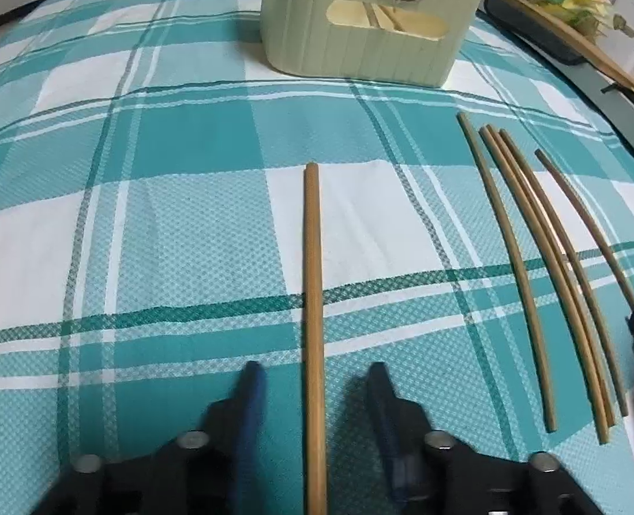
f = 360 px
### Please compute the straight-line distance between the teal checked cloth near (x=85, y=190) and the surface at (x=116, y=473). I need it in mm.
approx 149 millimeters

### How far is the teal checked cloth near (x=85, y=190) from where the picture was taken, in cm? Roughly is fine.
16 centimeters or so.

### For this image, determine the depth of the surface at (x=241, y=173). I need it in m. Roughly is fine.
The camera is 0.18 meters from the surface at (x=241, y=173).

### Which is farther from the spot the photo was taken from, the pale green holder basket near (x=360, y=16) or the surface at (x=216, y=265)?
The pale green holder basket near (x=360, y=16) sits farther back.

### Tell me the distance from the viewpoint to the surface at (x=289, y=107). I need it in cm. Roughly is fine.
Roughly 22 centimeters.

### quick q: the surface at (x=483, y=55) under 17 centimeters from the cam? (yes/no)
No.

